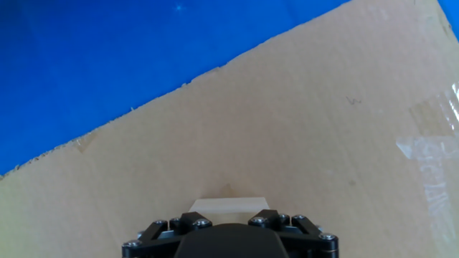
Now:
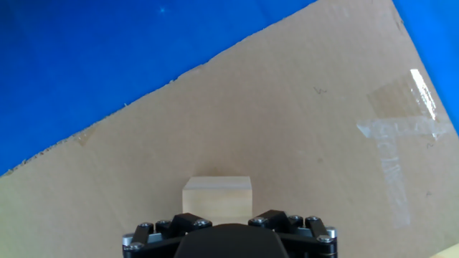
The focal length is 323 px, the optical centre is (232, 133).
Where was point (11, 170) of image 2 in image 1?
[2, 176]
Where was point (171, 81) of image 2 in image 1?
[184, 84]
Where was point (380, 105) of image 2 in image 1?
[424, 121]
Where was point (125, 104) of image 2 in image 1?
[132, 109]
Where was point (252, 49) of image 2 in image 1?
[276, 52]
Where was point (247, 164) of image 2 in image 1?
[265, 182]
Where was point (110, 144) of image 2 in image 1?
[112, 152]
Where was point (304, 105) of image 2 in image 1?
[334, 117]
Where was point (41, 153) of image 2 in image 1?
[37, 158]
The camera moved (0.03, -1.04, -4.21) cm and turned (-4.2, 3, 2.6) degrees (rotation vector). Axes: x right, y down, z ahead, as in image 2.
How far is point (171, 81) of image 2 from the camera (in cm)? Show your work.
Match in image 1: (184, 84)
Lens distortion: small
With the camera's turn undone = (184, 84) rotated by (4.2, -3, -2.6) degrees = (163, 62)
Shift in y = 62 - 81 = -19 px
Pixels from centre = 62 - 133 = -71 px
Depth = (focal length × move down - pixels from centre × move ahead) / shift = (323 × (-1.04) - (-71) × (-4.21)) / (-19) = (-335.92 - 298.91) / (-19) = -634.83 / (-19) = 33.4 cm
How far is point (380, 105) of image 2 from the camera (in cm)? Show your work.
Match in image 1: (424, 121)
Lens distortion: small
With the camera's turn undone = (424, 121) rotated by (4.2, -3, -2.6) degrees = (402, 90)
Shift in x = 402 - 380 = 22 px
Pixels from centre = 402 - 232 = 170 px
Depth = (focal length × move right - pixels from centre × move ahead) / shift = (323 × 0.03 - 170 × (-4.21)) / 22 = (9.69 - (-715.7)) / 22 = 725.39 / 22 = 33.0 cm
